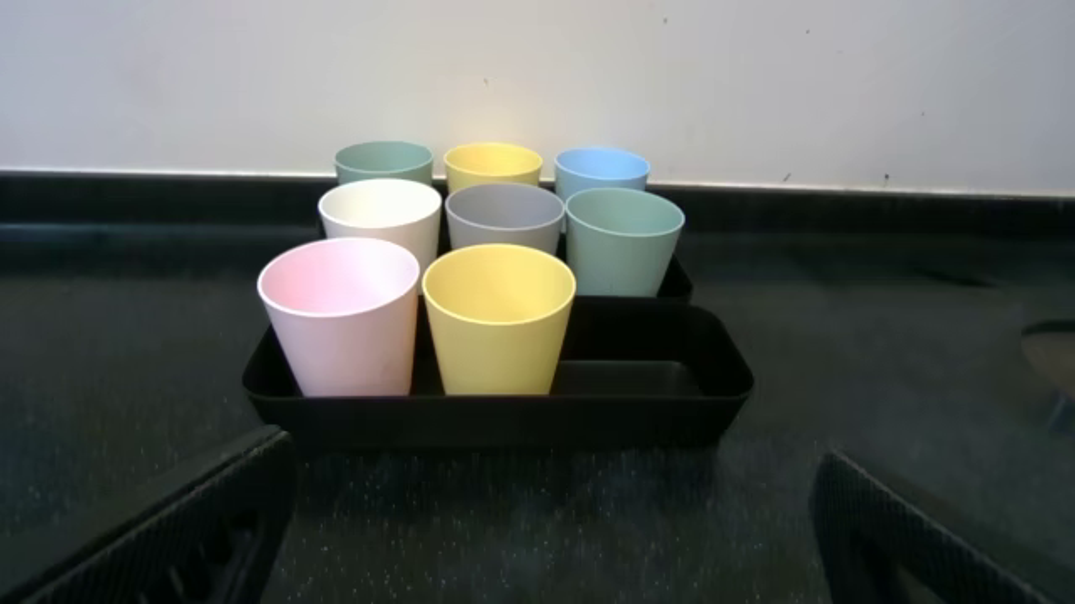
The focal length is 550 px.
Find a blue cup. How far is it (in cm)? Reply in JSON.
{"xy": [602, 160], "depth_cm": 44.7}
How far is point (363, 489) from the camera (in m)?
0.267
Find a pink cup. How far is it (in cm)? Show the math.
Pixel: (338, 286)
Opposite edges: (338, 239), (338, 395)
Apparent span = 395 - 239 = 156 px
Real span ≈ 8.2 cm
Distance = focal length · real span / apparent span = 550 · 8.2 / 156 = 28.9 cm
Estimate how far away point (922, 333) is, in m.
0.408
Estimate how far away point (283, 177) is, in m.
0.472
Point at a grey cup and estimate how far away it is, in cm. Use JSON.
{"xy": [501, 212], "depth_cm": 36.4}
